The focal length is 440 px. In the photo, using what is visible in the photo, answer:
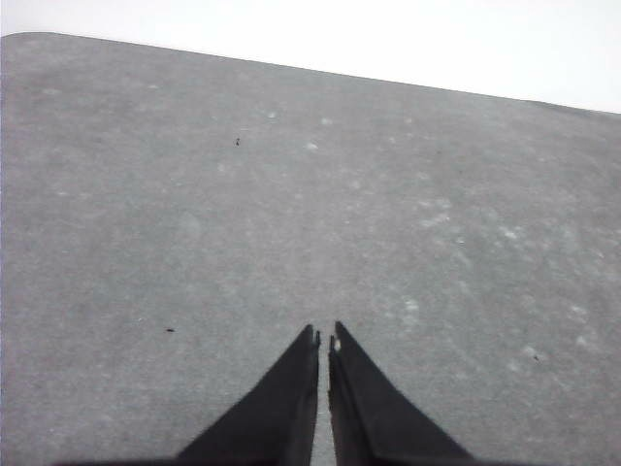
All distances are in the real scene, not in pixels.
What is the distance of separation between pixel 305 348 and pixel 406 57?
2.173ft

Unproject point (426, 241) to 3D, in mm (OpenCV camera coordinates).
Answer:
(85, 7, 363)

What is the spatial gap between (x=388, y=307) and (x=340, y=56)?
0.505 m

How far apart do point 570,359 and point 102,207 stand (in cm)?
34.1

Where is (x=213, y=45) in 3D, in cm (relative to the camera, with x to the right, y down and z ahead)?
(-16.5, -28.3, 67.0)

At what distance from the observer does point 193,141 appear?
44.1cm

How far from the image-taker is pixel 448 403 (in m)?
0.241

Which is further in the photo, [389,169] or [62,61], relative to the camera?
[62,61]

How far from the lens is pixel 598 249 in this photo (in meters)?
0.391

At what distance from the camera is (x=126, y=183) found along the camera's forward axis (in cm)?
36.2

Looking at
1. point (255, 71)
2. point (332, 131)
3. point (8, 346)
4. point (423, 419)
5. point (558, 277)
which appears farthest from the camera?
point (255, 71)

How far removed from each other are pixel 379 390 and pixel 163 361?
178 millimetres

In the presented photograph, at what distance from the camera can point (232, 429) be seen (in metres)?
0.076

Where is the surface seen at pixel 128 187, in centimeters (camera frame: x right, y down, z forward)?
(-15.7, -3.6, 35.8)

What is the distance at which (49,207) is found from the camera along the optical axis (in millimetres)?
323

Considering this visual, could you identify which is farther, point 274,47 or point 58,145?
point 274,47

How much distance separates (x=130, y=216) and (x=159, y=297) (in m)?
0.089

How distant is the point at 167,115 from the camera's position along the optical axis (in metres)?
0.480

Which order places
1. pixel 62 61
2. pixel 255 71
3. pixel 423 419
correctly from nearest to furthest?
1. pixel 423 419
2. pixel 62 61
3. pixel 255 71

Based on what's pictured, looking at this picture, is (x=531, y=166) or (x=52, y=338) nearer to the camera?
(x=52, y=338)

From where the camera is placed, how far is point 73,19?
64.7 centimetres

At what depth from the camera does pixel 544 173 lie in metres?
0.506

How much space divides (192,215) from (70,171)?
0.115m
